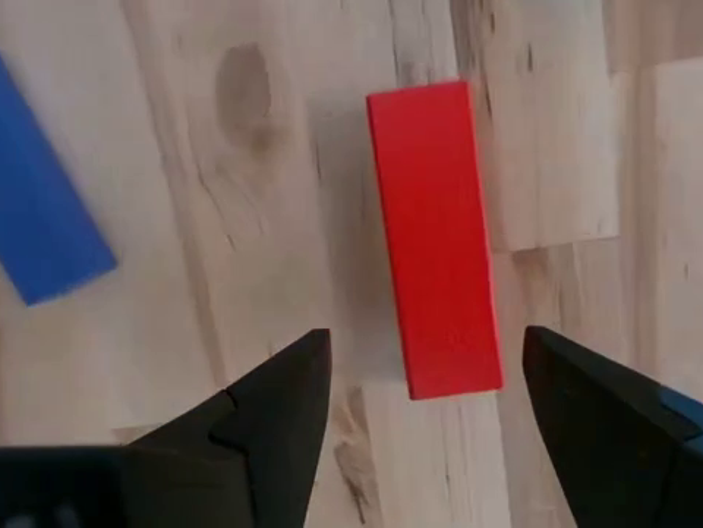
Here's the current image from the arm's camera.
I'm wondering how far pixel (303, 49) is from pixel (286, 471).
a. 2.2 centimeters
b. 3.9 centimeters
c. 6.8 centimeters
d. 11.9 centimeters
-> d
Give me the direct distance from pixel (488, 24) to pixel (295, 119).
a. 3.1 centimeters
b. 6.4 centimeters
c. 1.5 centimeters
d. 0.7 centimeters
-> b
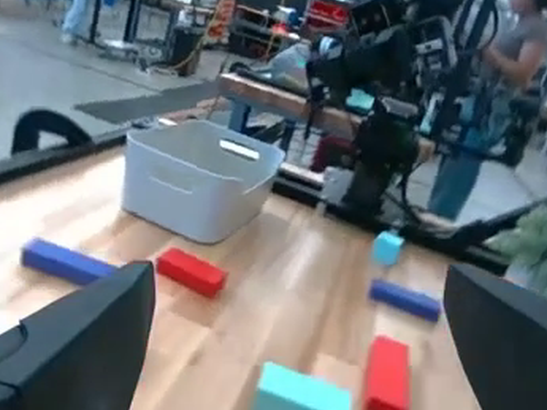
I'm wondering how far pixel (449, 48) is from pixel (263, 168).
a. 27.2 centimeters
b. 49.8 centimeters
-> a
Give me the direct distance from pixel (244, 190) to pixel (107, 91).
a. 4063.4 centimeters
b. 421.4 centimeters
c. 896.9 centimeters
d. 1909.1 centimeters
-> b
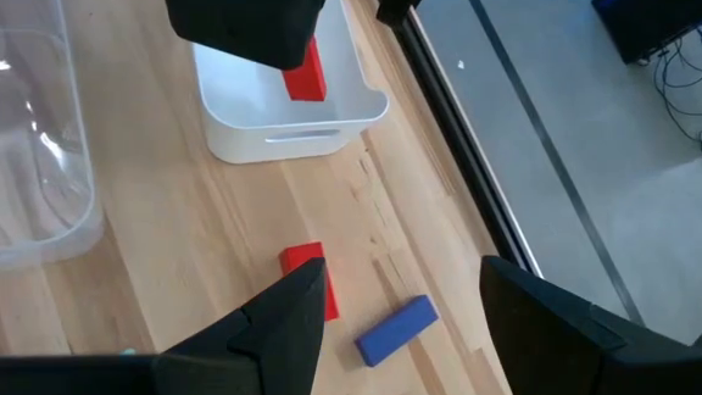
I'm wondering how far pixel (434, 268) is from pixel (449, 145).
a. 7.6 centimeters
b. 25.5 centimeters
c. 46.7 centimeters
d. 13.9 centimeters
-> d
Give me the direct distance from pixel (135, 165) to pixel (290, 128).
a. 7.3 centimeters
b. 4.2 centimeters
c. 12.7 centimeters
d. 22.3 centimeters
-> c
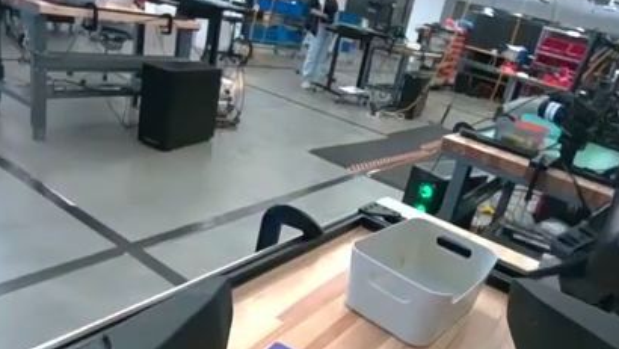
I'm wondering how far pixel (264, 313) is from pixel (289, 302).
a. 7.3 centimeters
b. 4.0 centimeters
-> b
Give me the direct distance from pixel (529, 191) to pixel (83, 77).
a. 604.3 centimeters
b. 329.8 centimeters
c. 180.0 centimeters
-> b
